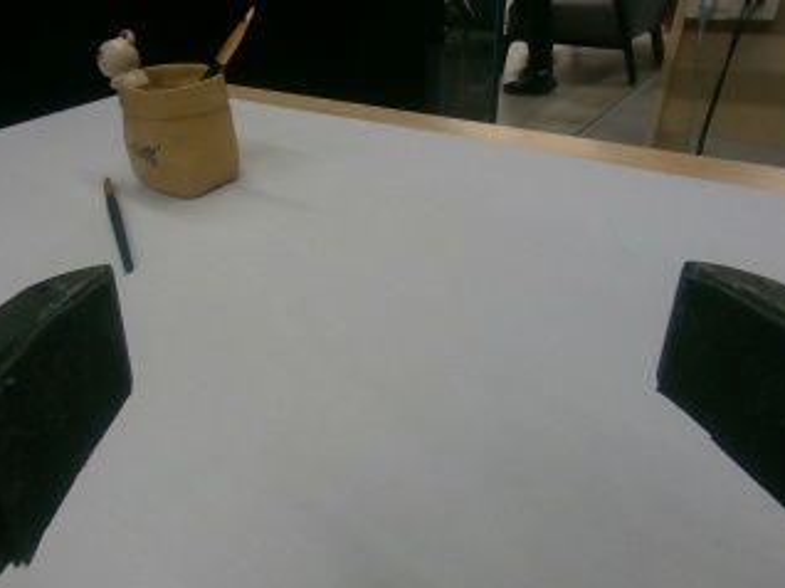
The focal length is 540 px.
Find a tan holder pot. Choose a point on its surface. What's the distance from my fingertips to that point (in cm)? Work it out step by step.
Where the fingertips would meet: pixel (397, 327), depth ≈ 11.2 cm
Tan holder pot: pixel (178, 129), depth ≈ 36.0 cm
Forward = object depth - fingertip depth = 36.0 - 11.2 = 24.8 cm
Right of the fingertips ≈ -12.7 cm
Down from the fingertips ≈ -11.9 cm
Distance = sqrt(forward^2 + right^2 + down^2) = sqrt(24.8^2 + (-12.7)^2 + (-11.9)^2) = 30.3 cm
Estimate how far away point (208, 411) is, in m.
0.218
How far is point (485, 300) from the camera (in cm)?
26.5
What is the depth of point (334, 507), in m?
0.178
